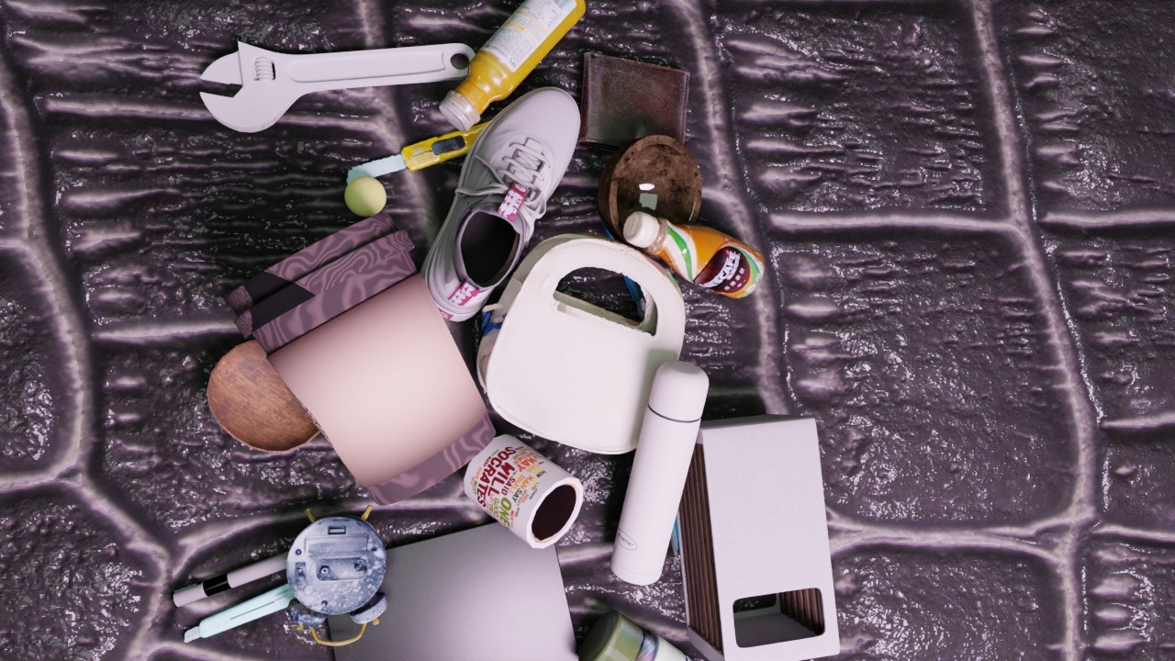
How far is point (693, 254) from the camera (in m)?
0.83
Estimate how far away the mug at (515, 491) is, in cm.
82.2
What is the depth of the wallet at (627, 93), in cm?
90.6
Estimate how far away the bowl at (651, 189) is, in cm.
87.7
